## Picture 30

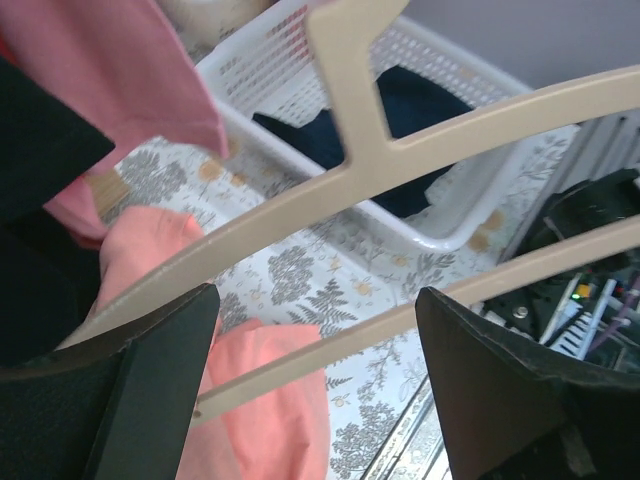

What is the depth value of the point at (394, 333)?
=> Around 21.0 centimetres.
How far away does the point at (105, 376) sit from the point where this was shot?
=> Around 7.3 centimetres.
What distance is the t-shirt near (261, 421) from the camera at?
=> Around 34.8 centimetres.
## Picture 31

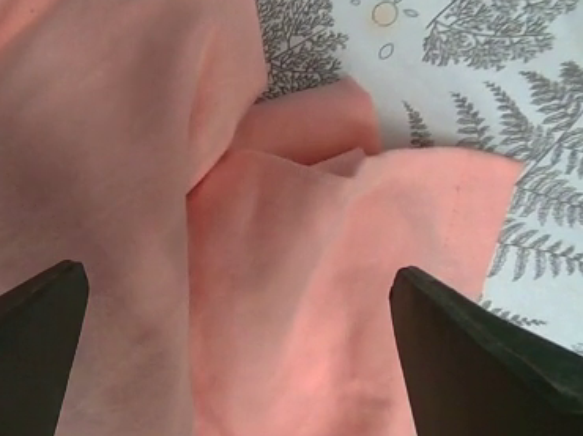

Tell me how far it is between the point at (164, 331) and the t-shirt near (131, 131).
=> Around 5.5 centimetres.
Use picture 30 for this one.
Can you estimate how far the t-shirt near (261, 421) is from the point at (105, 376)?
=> Around 30.6 centimetres.
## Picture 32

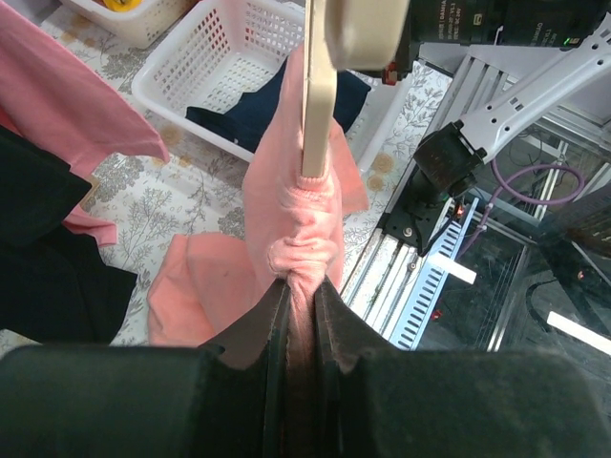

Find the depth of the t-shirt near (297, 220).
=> Around 13.2 centimetres.
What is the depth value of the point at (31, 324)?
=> Around 44.6 centimetres.
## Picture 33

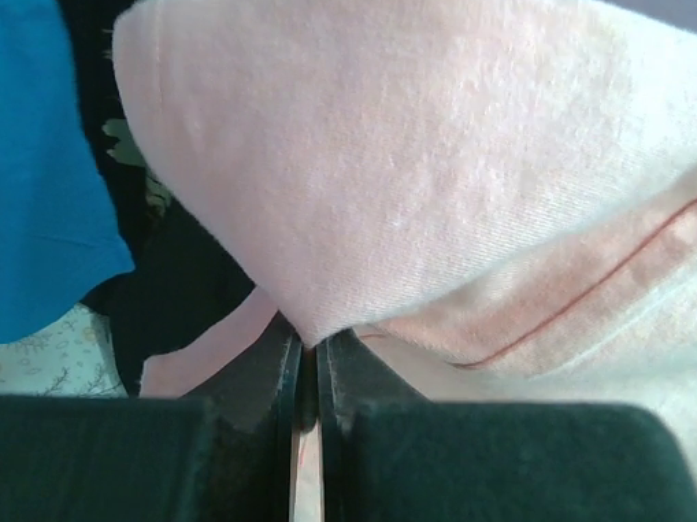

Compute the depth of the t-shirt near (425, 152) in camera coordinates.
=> Around 11.6 centimetres.
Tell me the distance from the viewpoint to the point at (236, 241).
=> Around 12.2 centimetres.
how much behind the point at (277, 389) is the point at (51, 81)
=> Around 11.2 centimetres.
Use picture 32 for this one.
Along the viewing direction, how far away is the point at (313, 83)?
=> Around 9.9 centimetres.
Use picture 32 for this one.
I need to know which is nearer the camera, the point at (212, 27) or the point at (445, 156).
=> The point at (445, 156).
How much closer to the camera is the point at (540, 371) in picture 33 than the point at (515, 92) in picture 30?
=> 31.1 centimetres.
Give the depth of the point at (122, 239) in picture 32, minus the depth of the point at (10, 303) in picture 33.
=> 28.4 centimetres.
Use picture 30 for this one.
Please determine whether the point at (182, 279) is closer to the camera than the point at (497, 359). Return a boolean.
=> False
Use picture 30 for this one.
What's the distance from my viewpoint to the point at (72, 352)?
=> Around 8.2 centimetres.
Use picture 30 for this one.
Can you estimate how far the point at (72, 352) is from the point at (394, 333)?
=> Around 16.0 centimetres.
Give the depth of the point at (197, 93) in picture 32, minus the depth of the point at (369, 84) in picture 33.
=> 51.3 centimetres.
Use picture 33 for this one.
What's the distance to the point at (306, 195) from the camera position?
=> Around 11.7 centimetres.
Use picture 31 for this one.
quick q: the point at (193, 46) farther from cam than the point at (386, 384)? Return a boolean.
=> False
